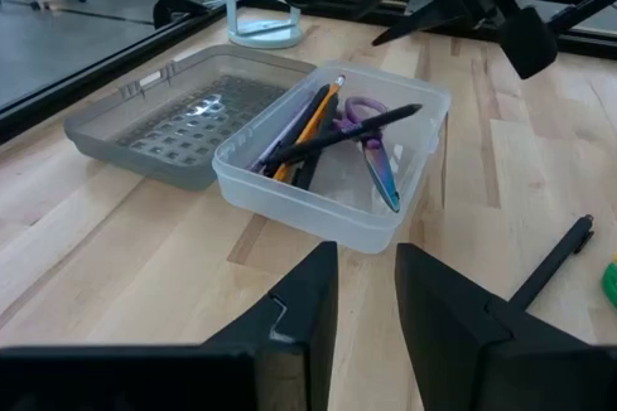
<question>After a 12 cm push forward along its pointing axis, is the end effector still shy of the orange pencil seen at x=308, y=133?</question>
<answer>Yes.</answer>
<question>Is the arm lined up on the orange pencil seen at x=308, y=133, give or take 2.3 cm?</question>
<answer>No.</answer>
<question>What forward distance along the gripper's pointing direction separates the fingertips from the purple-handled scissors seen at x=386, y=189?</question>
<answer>14.8 cm.</answer>
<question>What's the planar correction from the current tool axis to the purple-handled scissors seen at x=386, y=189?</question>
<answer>Right by 2.5 cm, down by 3.4 cm.</answer>
